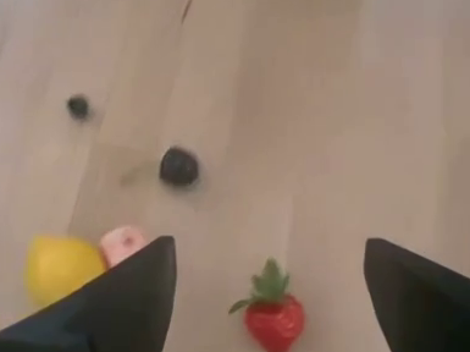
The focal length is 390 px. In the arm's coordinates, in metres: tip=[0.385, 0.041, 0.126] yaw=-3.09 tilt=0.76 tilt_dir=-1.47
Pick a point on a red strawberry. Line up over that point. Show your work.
Red strawberry: at (274, 322)
Where the gripper would land: (255, 308)
Offset right in the picture: about 0.009 m
Offset up in the picture: about -0.006 m
Picture right, in the arm's axes = (cos(yaw), sin(yaw)) = (cos(-3.09), sin(-3.09)) = (-0.999, -0.052)
Picture up, in the arm's axes = (-sin(yaw), cos(yaw)) = (0.052, -0.999)
Move = offset right * picture right + offset up * picture up = 0.009 * (-0.999, -0.052) + (-0.006) * (0.052, -0.999) = (-0.009, 0.006) m
Target = tip + move = (0.385, 0.041) + (-0.009, 0.006) = (0.376, 0.047) m
Distance to move = sqrt((-0.009)^2 + 0.006^2) = 0.011 m
Lined up before the move (within 0.02 m)? 0.011 < 0.02, so yes
